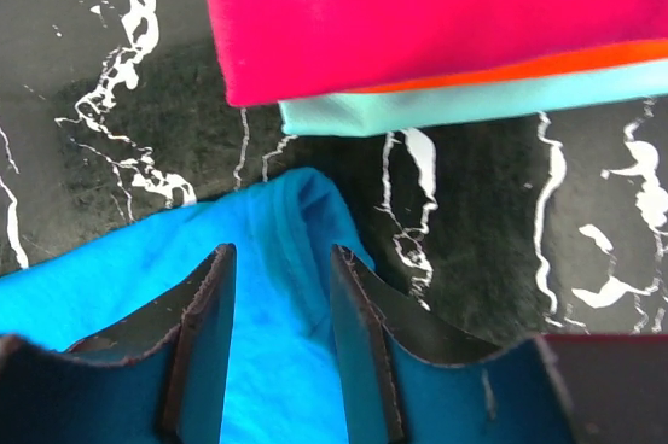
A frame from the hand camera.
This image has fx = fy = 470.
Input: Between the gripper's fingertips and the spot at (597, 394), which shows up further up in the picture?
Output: In the picture, the gripper's fingertips appear further up.
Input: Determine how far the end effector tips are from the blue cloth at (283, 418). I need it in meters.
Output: That's about 0.08 m.
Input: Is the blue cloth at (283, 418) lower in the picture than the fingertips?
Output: Yes.
